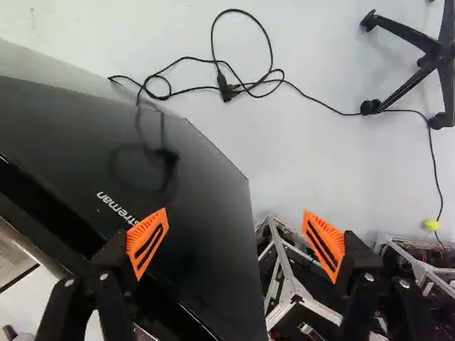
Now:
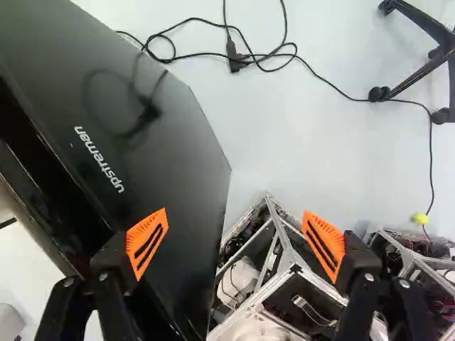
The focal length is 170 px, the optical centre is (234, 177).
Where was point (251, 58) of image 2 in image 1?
[241, 87]
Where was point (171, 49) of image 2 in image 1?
[167, 87]
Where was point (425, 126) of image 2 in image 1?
[423, 132]
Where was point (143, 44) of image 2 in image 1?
[141, 85]
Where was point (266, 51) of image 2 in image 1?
[254, 79]
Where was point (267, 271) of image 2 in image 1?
[271, 299]
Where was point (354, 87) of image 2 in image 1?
[345, 103]
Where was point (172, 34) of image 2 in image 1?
[166, 73]
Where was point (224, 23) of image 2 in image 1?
[213, 59]
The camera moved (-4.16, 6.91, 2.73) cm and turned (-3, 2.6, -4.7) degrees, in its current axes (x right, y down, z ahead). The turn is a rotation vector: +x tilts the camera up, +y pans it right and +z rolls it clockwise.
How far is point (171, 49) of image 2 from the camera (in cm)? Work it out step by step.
In image 1: (167, 87)
Lens distortion: small
Without the rotation = (167, 87) rotated by (3, -2.6, 4.7) degrees = (164, 68)
Shift in y = 68 - 49 = 19 px
Pixels from centre = 68 - 177 = -109 px
Depth = (focal length * move down - pixels from centre * move ahead) / shift = (170 * 6.91 - (-109) * 2.73) / 19 = (1174.7 - (-297.57)) / 19 = 1472.27 / 19 = 77.5 cm
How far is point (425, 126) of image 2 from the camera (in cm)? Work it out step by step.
In image 1: (423, 132)
Lens distortion: too large to triangulate
Depth ~ 86.1 cm
